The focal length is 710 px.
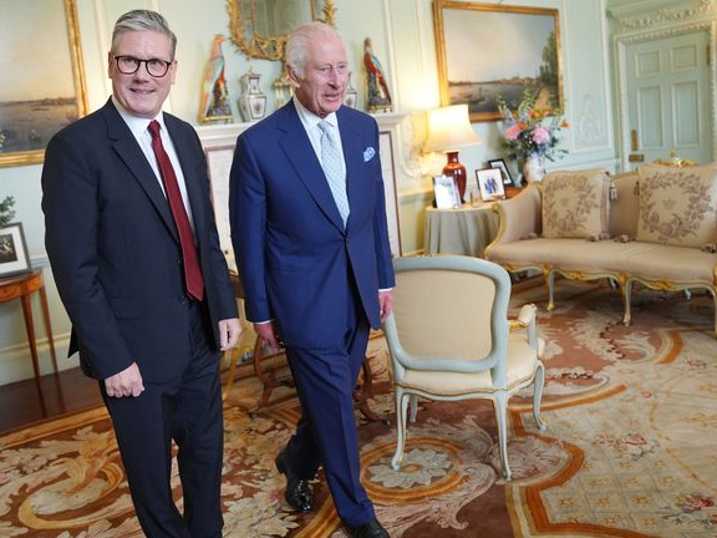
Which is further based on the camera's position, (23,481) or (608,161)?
(608,161)

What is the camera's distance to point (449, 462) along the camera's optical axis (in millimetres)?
2852

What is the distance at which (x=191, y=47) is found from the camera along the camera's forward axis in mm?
5078

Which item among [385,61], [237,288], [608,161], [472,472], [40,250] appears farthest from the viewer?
[608,161]

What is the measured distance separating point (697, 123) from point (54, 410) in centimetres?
756

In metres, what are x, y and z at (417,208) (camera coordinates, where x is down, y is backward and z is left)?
(-0.55, -6.54, -0.54)

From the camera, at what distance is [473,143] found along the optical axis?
620 cm

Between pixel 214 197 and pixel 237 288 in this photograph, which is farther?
pixel 214 197

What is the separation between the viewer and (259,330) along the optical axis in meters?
2.20

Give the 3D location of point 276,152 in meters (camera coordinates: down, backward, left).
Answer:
(-0.34, -2.10, 0.24)

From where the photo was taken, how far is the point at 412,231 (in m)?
6.51

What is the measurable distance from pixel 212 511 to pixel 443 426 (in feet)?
4.77

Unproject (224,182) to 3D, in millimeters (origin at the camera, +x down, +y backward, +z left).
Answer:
(-639, -5218, 989)

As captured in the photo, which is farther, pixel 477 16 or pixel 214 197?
pixel 477 16

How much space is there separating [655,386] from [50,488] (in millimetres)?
2804

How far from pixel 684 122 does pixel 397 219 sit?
4290mm

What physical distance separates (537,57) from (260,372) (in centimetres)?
537

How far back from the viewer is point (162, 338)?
176 centimetres

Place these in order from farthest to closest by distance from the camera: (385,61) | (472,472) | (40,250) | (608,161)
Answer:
(608,161) > (385,61) > (40,250) > (472,472)

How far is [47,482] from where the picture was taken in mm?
2930

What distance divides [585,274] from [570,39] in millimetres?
4128

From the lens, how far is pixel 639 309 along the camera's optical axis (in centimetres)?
504

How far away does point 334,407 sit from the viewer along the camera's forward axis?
218cm
